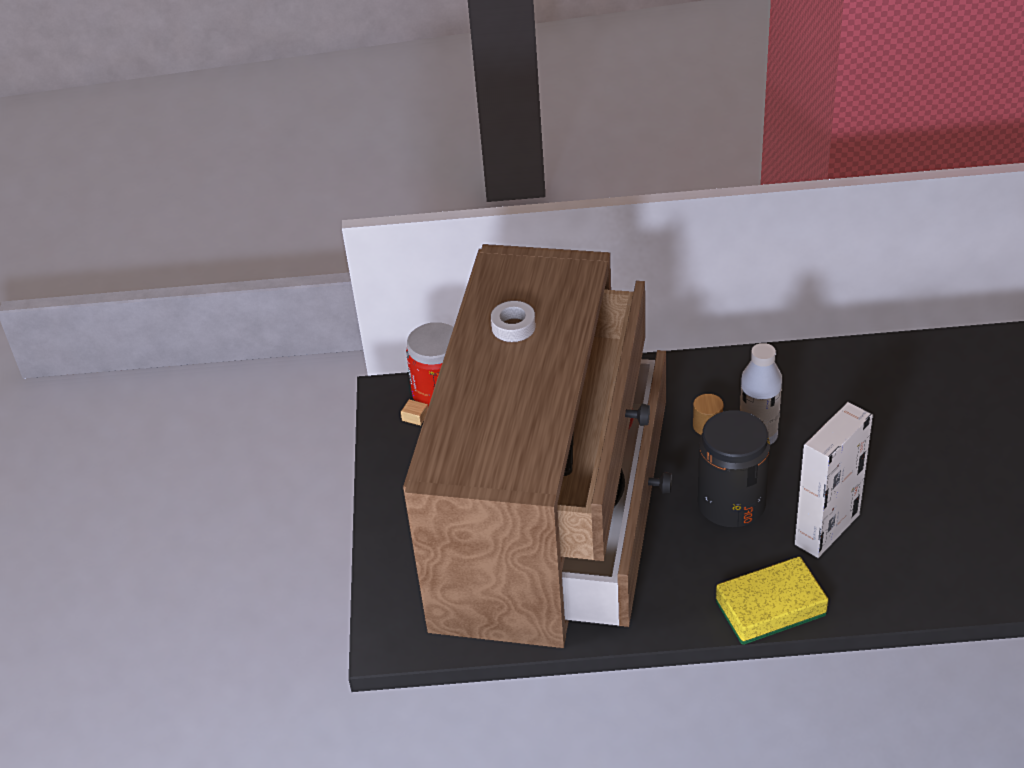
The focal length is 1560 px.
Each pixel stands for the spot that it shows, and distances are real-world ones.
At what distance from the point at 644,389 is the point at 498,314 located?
299mm

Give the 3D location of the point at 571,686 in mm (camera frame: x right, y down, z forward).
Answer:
(111, 564, 2905)

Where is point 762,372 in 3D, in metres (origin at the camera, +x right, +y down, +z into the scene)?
(0.321, -0.015, 1.993)

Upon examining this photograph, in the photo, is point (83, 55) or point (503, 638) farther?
point (83, 55)

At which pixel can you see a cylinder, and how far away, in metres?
(705,410), 2.072 metres

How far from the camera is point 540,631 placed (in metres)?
1.844

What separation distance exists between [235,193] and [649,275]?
1.991m

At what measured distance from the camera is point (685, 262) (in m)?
2.359

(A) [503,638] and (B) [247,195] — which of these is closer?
(A) [503,638]

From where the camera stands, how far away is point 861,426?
1.842 metres

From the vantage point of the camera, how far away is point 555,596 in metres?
1.792

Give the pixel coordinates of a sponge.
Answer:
(771,600)

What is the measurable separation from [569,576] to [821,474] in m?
0.321

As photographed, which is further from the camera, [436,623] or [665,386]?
[665,386]

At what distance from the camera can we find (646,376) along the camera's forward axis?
207.9 centimetres

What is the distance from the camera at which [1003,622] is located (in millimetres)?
1843

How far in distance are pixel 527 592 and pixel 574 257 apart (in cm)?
45.0

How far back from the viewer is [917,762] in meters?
2.742

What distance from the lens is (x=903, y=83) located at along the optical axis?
2515 mm
